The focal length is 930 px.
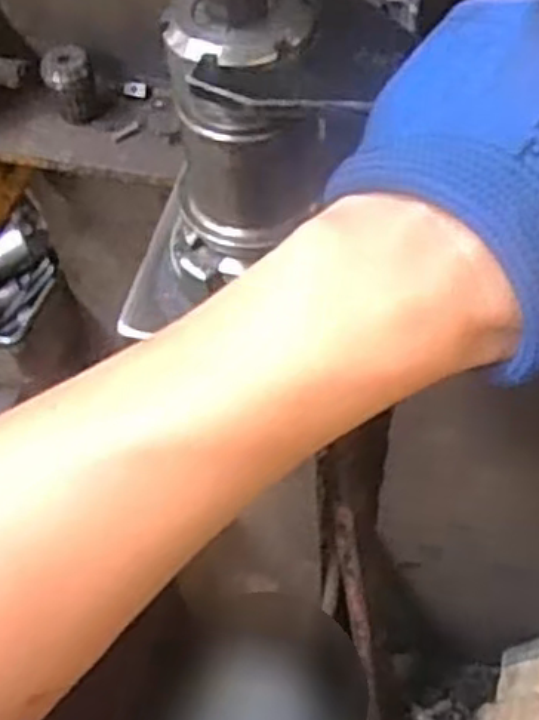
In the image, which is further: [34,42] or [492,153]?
[34,42]

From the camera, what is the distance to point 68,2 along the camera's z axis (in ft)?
1.90

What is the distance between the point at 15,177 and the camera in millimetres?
661

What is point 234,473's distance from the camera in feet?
0.83

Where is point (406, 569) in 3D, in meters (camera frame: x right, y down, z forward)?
(0.174, 0.268, 1.163)

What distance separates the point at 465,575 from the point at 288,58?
0.93 metres

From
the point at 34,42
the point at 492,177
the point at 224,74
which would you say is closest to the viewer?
the point at 492,177

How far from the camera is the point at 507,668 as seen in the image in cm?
123.8

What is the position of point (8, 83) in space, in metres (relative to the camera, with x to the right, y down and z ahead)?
(-0.162, -0.170, 0.592)

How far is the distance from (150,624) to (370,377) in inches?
47.09

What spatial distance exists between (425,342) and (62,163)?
40.0 centimetres

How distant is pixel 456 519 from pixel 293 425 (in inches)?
32.25

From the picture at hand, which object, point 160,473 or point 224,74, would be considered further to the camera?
point 224,74

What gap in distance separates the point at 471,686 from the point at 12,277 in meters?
0.94

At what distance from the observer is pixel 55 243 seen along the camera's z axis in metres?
0.78

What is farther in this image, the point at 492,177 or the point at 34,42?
the point at 34,42

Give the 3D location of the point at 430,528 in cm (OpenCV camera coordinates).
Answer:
(18.7, 19.7, 107.0)

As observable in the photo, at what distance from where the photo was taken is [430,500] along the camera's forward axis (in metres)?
1.01

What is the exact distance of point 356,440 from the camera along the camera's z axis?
992 mm

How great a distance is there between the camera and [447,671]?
137.9 cm

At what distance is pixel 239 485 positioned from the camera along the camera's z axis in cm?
25.7

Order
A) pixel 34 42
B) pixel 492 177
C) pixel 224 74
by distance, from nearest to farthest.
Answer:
1. pixel 492 177
2. pixel 224 74
3. pixel 34 42

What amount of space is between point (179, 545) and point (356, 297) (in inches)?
3.36
